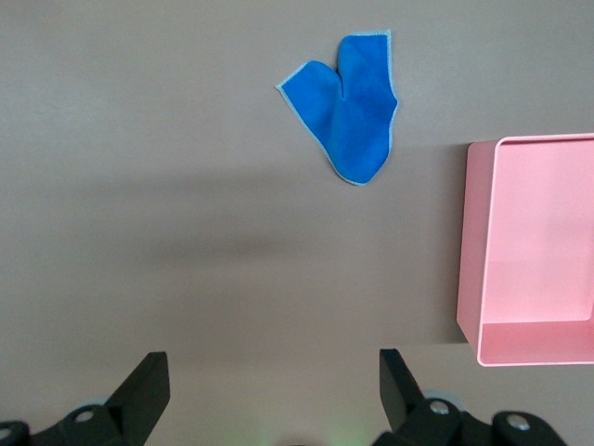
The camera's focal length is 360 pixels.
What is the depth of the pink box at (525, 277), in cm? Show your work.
Real size ≈ 33.1 cm
Endpoints: (525, 137), (525, 364)
Apparent size = 364 − 137 = 227 px
Distance = focal length × real size / apparent size = 360 × 33.1 / 227 = 52.5 cm
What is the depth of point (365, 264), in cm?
58.6
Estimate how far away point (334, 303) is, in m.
0.61
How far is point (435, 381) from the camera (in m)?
0.64
